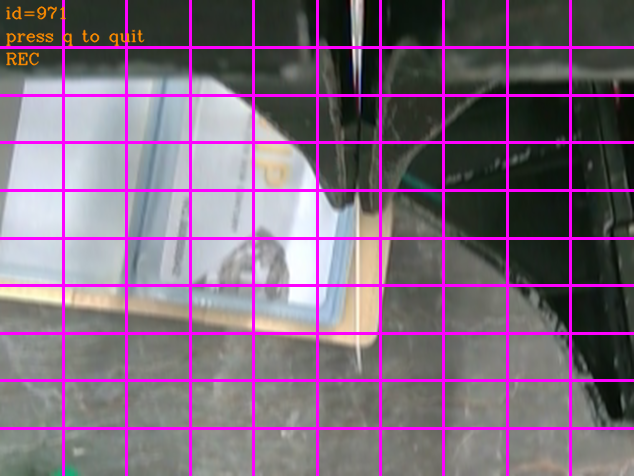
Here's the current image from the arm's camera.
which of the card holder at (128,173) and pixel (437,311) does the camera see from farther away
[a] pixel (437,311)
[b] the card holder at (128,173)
[a] pixel (437,311)

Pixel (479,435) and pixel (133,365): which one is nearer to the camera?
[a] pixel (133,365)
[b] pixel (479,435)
[a] pixel (133,365)

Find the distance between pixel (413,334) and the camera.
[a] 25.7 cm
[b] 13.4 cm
[a] 25.7 cm

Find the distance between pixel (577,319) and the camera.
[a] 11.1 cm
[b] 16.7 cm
[b] 16.7 cm

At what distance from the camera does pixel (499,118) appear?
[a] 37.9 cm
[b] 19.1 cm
[b] 19.1 cm

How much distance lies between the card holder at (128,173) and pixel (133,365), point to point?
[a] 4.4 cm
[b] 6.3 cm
[b] 6.3 cm

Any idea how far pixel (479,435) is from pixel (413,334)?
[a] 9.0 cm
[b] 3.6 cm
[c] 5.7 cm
[c] 5.7 cm

